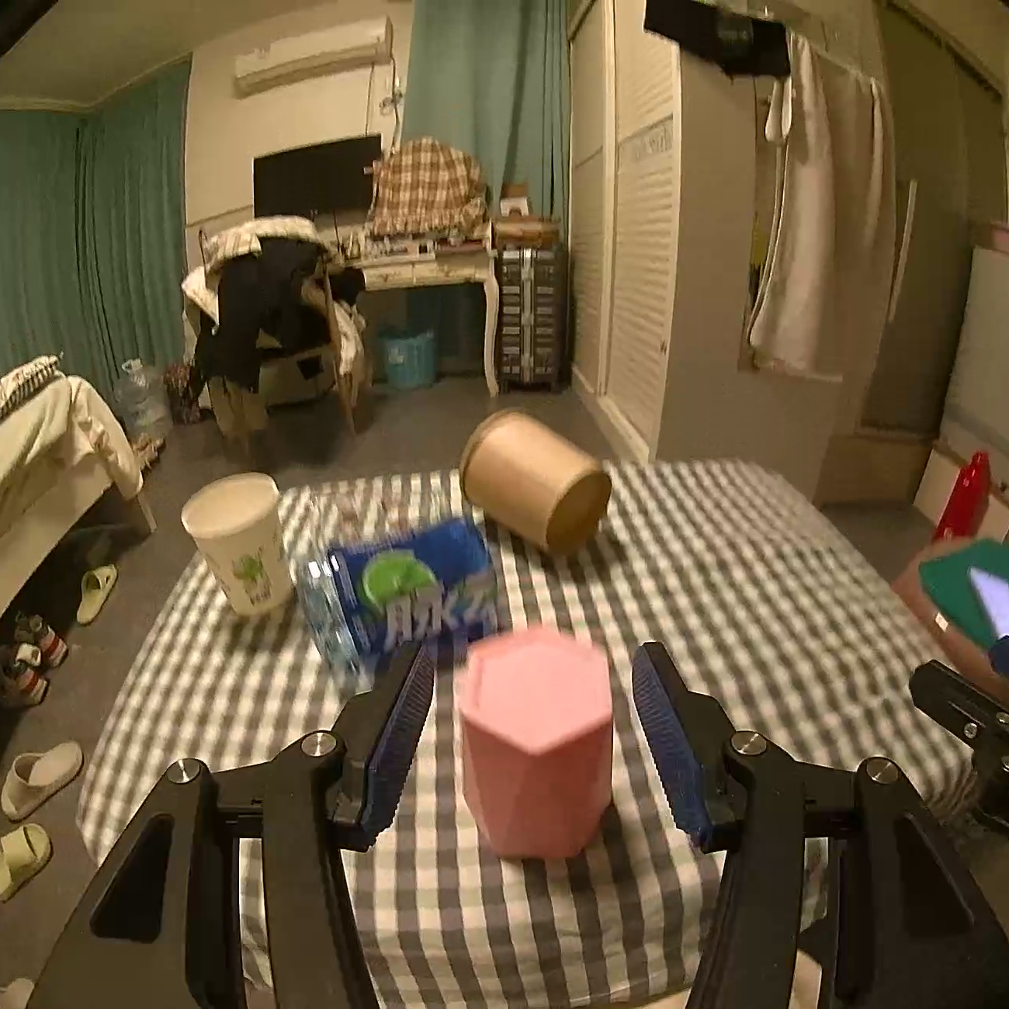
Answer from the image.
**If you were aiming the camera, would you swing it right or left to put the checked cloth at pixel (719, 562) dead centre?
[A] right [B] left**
[A] right

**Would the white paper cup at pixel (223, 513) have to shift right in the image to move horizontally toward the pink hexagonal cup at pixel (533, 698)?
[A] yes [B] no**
[A] yes

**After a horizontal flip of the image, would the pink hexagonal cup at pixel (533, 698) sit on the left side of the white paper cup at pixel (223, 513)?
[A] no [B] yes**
[B] yes

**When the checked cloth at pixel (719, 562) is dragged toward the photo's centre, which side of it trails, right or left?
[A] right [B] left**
[A] right

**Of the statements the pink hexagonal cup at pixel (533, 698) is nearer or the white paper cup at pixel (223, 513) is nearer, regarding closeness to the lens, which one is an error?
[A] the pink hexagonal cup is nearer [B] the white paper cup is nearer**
[B] the white paper cup is nearer

